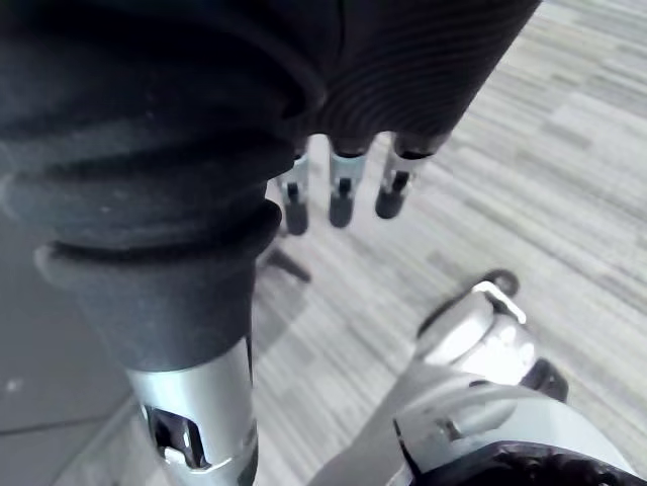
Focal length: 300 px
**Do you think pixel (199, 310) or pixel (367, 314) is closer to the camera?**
Pixel (199, 310).

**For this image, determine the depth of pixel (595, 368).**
47.4 cm, roughly.

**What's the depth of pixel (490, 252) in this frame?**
I'd say 57.4 cm.

